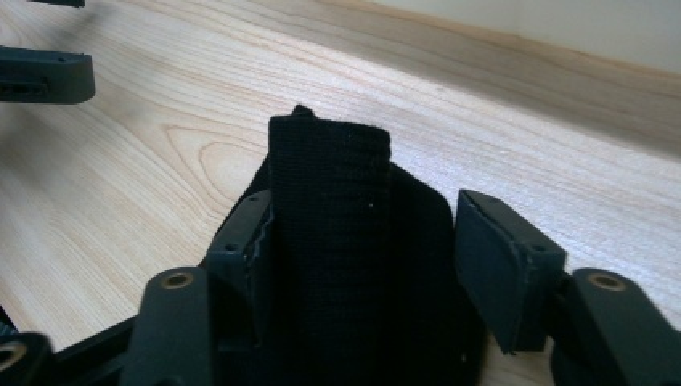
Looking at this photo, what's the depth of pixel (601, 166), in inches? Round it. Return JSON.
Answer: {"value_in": 4}
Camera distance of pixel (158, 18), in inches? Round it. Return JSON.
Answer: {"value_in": 8}
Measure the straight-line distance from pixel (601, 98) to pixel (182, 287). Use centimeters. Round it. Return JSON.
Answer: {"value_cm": 13}
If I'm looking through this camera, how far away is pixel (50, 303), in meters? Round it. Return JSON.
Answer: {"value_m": 0.17}
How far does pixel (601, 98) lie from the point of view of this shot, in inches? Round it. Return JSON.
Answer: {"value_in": 4}
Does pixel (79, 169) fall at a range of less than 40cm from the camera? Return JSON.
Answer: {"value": true}
